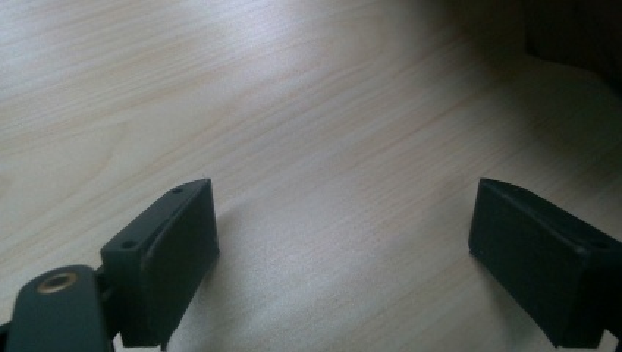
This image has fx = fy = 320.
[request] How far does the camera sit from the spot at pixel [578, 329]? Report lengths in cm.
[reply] 6.9 cm.
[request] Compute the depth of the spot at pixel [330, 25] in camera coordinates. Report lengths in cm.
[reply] 17.4 cm.
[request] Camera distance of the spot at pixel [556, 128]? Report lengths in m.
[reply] 0.146 m.
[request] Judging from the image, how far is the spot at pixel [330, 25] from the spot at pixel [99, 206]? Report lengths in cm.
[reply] 14.3 cm.
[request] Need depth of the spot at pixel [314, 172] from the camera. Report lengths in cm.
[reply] 13.5 cm.
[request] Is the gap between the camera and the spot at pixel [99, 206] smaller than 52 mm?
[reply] No.
